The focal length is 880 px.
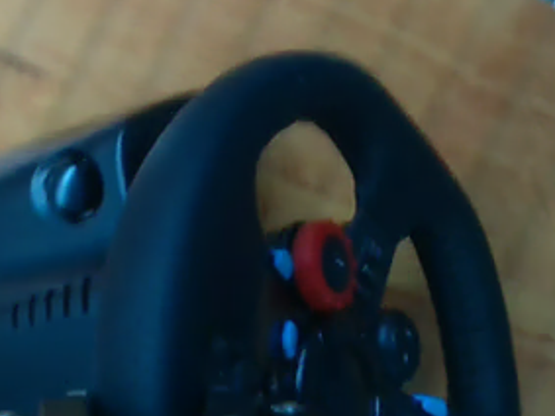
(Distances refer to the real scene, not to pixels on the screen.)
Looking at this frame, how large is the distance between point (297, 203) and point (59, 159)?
21.0cm

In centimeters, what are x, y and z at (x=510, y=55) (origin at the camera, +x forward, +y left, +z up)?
(54.5, -13.7, 9.1)

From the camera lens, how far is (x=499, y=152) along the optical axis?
0.545m

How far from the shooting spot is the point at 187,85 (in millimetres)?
504

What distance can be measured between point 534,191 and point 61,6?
0.298 m

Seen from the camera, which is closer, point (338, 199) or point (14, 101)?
point (14, 101)

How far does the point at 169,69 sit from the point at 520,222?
226 millimetres

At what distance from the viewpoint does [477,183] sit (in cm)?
54.3

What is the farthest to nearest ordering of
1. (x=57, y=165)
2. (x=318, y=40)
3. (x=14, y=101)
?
1. (x=318, y=40)
2. (x=14, y=101)
3. (x=57, y=165)

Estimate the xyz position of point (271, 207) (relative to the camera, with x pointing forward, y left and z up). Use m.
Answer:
(0.519, 0.003, 0.001)

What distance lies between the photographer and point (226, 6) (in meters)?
0.508

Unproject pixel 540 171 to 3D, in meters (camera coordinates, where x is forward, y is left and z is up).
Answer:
(0.550, -0.154, 0.022)

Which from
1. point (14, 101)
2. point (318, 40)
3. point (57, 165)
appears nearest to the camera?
point (57, 165)

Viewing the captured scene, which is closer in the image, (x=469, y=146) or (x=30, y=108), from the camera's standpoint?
(x=30, y=108)

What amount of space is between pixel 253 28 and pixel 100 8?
0.089 metres

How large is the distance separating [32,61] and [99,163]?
176 mm

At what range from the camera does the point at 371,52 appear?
527mm

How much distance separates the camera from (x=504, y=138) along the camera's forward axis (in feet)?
1.789

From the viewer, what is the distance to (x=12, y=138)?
48.4 centimetres

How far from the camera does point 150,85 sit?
1.641 ft

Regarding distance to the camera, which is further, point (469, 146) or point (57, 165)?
point (469, 146)

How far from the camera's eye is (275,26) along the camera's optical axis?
0.514 m
